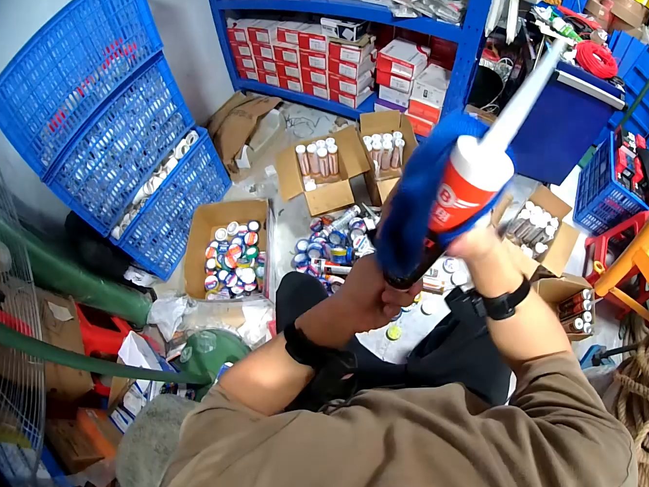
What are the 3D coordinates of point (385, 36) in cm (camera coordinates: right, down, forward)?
(30.2, -122.0, 143.3)

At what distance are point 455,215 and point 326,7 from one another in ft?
4.44

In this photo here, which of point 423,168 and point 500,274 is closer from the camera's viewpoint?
point 423,168

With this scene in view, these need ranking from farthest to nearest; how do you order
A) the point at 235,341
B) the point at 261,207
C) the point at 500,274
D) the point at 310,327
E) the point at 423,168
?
1. the point at 261,207
2. the point at 235,341
3. the point at 310,327
4. the point at 500,274
5. the point at 423,168

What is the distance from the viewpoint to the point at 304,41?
1.33 m

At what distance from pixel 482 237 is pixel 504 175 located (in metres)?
0.08

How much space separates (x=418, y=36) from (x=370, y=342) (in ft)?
5.01

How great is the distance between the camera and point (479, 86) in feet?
5.74

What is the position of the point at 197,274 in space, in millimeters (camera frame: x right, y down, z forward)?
(-599, 148, 1313)

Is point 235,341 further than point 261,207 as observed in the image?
No

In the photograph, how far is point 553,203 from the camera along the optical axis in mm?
1150

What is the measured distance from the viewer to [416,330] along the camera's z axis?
3.950 ft

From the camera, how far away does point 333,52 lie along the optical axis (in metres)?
1.27

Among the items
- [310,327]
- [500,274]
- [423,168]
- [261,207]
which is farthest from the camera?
[261,207]

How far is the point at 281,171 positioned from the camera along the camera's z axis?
146.3 cm

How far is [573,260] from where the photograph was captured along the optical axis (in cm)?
128.1

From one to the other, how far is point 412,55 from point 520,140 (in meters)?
0.68

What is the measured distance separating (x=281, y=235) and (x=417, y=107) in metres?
0.93

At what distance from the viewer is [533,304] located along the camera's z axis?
1.021 feet

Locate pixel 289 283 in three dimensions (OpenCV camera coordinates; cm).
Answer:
(-9.0, 10.1, 75.3)

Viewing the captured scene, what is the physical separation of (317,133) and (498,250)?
167.1 cm

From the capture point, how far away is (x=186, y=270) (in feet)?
4.08
